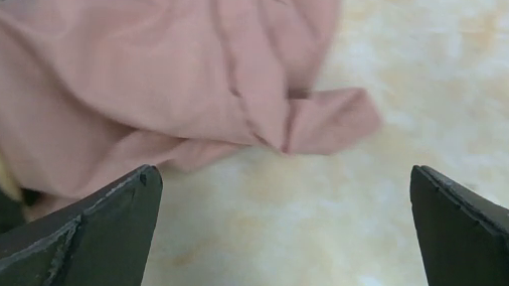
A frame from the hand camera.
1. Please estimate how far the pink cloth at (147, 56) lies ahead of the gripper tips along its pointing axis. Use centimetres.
16 centimetres
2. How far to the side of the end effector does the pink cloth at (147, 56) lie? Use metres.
0.10 metres to the left
